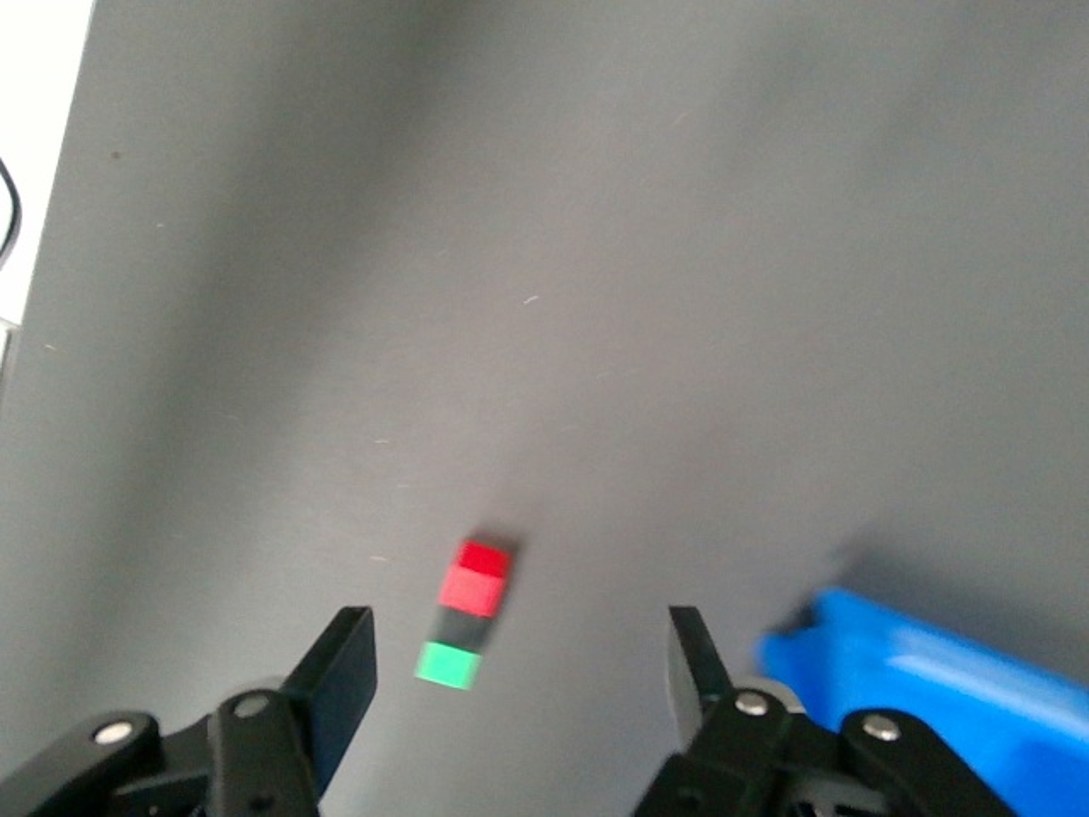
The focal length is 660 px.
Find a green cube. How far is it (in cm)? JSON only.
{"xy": [444, 664], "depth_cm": 48.4}
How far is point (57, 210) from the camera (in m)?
0.422
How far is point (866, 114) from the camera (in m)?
0.386
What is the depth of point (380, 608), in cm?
50.8
